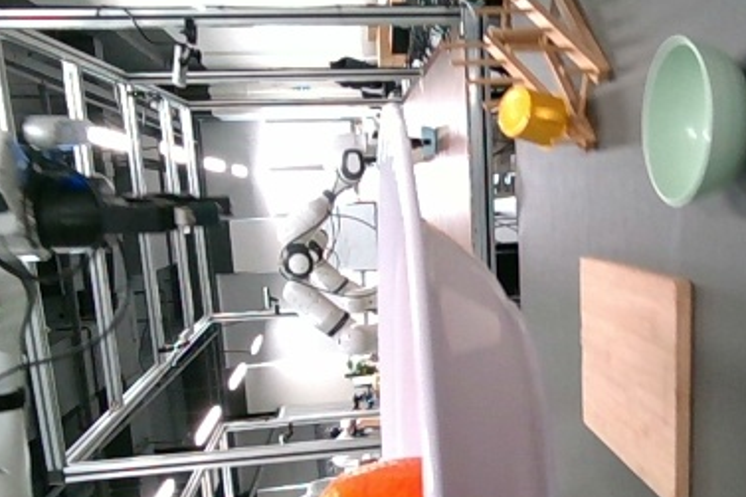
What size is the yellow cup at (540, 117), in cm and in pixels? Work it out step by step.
Real size: about 9.3 cm
Edge pixels: (498, 107), (566, 123)
Size in the image = sqrt((566 - 498)^2 + (123 - 107)^2) = 70 px
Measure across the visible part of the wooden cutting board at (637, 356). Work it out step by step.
Real size: about 23.9 cm
Edge pixels: (637, 268), (637, 474)
Size in the image = 474 - 268 = 206 px
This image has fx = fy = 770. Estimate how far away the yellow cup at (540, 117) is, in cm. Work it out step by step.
Distance = focal length * real size / size in the image = 770 * 9.3 / 70 = 102.3 cm
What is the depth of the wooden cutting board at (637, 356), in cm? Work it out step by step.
Distance = focal length * real size / size in the image = 770 * 23.9 / 206 = 89.3 cm
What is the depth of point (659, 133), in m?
0.691
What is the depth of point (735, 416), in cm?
68.1
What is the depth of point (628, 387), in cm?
90.5
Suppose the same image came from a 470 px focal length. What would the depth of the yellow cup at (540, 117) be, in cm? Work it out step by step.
Distance = focal length * real size / size in the image = 470 * 9.3 / 70 = 62.4 cm
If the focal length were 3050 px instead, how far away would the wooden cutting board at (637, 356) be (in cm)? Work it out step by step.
Distance = focal length * real size / size in the image = 3050 * 23.9 / 206 = 353.9 cm
